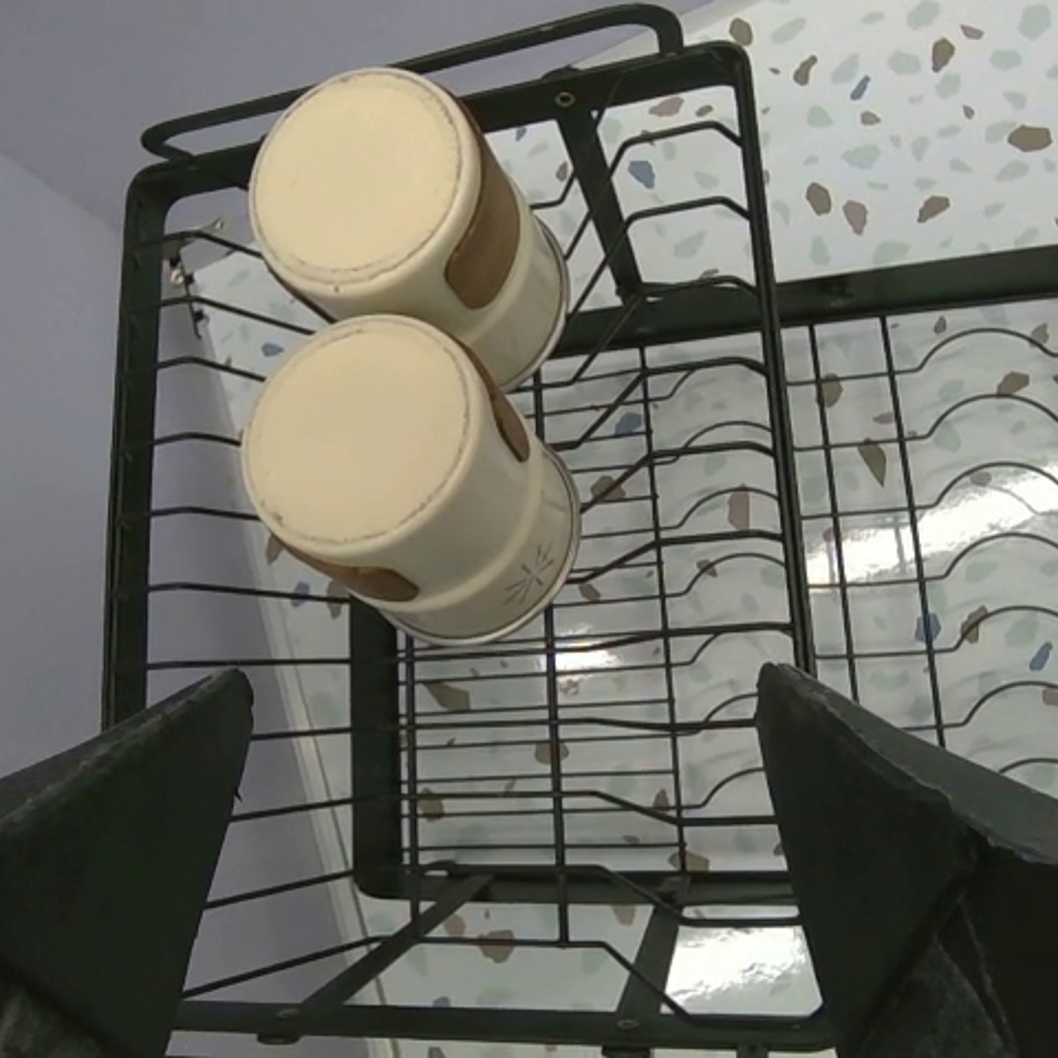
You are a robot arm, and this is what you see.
Operator: distance camera the dish rack
A. 43.4 cm
B. 103.7 cm
C. 67.1 cm
Robot: A.
Operator: Tell me the width of the cream cup at pixel (384, 203) in the real world.
A. 5.5 cm
B. 3.7 cm
C. 8.2 cm
D. 12.2 cm
Robot: A.
Operator: Check the length of the cream cup at pixel (384, 203).
A. 25.3 cm
B. 15.9 cm
C. 10.0 cm
Robot: C.
